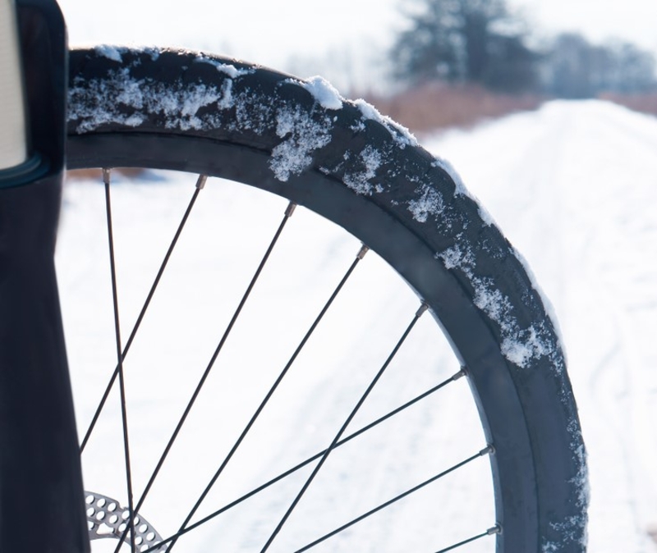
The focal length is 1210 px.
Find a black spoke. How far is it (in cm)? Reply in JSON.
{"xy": [212, 364], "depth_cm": 84.0}
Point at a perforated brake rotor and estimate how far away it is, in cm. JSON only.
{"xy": [117, 523], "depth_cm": 88.5}
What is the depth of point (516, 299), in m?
0.817
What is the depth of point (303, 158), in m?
0.782
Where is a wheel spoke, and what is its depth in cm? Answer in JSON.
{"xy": [314, 458], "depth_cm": 83.5}
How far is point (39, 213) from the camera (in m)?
0.660
